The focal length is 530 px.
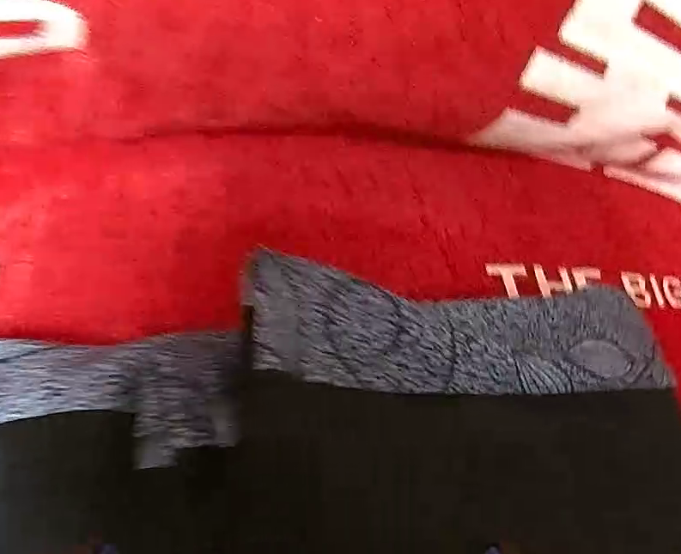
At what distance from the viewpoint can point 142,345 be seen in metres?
0.18

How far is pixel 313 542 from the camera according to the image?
5.53 inches

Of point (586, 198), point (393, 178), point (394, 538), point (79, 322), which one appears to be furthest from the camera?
point (586, 198)

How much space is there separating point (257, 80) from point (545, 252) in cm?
19.8

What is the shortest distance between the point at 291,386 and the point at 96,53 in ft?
0.50

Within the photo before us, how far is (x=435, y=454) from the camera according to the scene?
0.533 ft

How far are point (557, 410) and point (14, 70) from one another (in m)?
0.25

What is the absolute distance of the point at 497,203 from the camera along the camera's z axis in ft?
1.07

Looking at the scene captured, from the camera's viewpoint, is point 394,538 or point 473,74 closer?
point 394,538

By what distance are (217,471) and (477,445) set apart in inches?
3.41

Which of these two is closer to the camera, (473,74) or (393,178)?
(473,74)

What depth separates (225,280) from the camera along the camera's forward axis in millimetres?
237

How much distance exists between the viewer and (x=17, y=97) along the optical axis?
0.19 meters

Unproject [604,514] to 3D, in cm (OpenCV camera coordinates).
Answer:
(10.0, 8.1, 16.4)

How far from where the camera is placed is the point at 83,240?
0.23 meters

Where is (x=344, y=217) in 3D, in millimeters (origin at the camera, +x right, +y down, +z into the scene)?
(2, -31, 278)

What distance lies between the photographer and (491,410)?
17.9 cm

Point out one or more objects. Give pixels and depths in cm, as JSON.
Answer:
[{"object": "grey-blue waistband", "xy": [380, 331], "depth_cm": 18.3}, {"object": "red blanket", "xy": [208, 73], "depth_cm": 21.3}]
